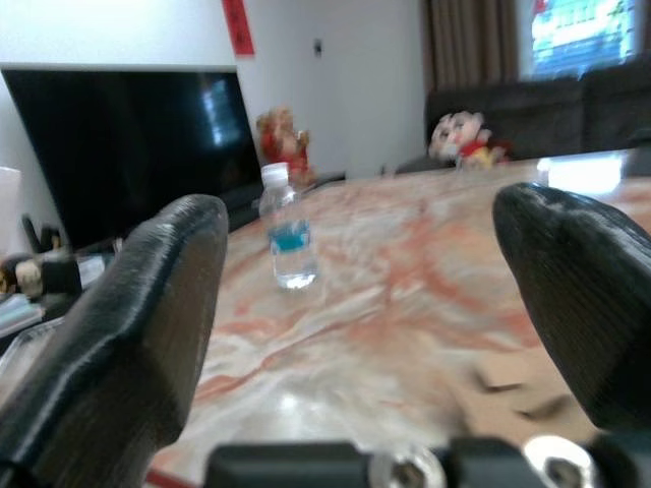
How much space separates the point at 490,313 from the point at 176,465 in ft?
0.85

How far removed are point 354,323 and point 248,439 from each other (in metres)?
0.15

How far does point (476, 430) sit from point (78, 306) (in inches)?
8.37

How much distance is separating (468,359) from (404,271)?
0.18 meters

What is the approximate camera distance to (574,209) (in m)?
0.07

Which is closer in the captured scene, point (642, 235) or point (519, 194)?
point (642, 235)

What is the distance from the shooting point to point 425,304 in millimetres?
383

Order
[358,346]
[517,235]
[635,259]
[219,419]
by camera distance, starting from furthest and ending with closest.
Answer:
1. [358,346]
2. [219,419]
3. [517,235]
4. [635,259]

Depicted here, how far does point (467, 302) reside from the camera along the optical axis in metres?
0.37

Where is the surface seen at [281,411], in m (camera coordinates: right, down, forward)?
(-0.029, 0.117, 0.281)

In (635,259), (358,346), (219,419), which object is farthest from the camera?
(358,346)

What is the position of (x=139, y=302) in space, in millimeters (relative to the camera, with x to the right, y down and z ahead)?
(-27, 9, 60)

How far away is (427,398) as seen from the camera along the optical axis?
26.4cm

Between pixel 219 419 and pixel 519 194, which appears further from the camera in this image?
pixel 219 419

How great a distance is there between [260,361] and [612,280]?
31.5cm

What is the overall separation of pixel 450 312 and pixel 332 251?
0.800ft

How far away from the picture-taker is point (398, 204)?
29.77 inches

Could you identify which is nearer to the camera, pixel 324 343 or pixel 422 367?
pixel 422 367

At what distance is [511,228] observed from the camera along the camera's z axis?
91 mm

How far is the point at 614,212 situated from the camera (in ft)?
0.23

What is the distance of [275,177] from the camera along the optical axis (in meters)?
0.46

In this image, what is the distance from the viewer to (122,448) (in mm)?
63

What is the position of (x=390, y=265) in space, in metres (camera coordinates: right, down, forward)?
(0.079, 0.031, 0.488)
